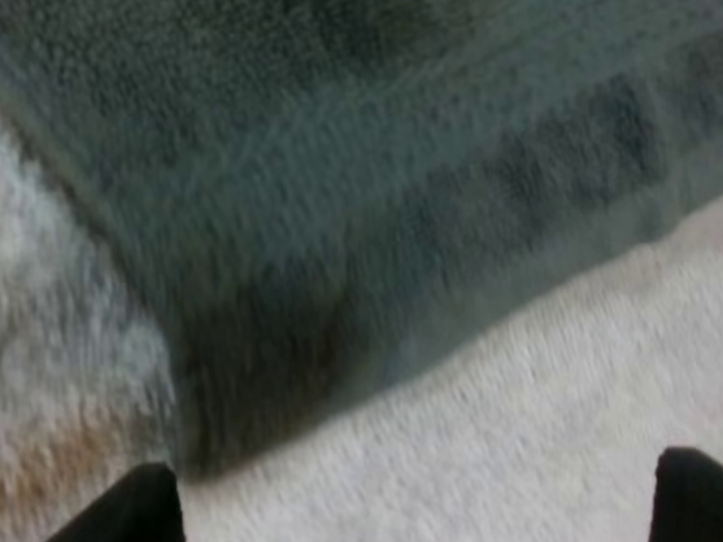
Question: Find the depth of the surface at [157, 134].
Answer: 128 mm

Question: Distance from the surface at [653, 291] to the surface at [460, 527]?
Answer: 90 mm

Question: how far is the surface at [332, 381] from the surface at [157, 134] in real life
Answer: 61 mm

